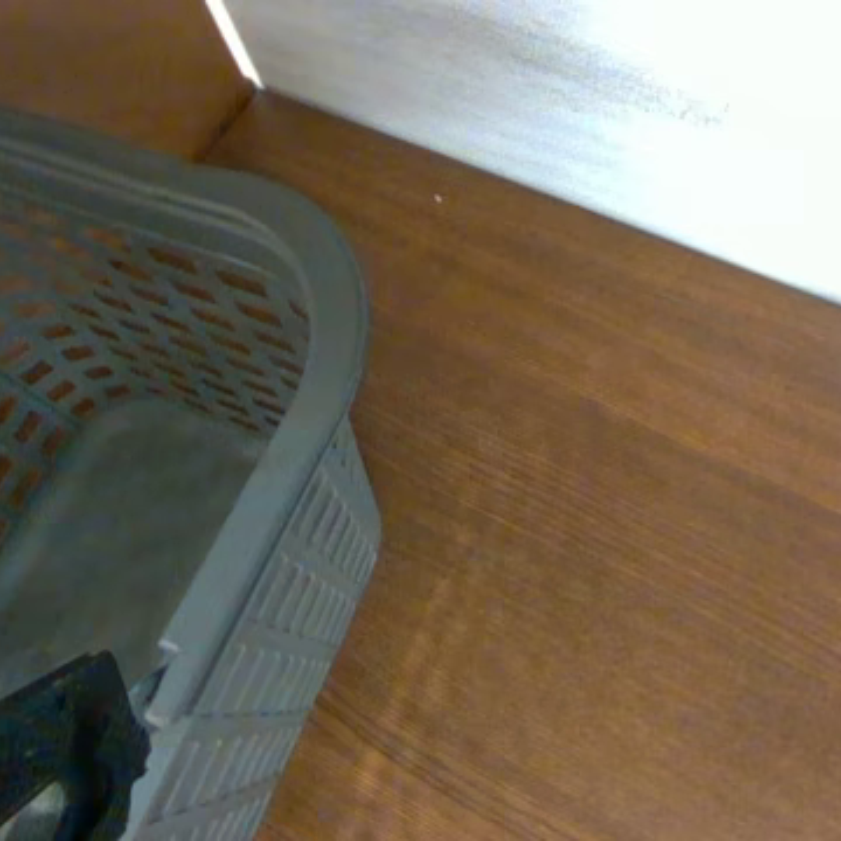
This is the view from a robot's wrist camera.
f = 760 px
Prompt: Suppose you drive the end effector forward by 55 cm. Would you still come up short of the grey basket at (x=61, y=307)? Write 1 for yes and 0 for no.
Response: 0

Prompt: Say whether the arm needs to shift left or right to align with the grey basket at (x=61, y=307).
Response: Left

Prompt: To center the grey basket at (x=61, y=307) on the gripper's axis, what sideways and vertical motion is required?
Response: 25.5 cm left / 5.8 cm down

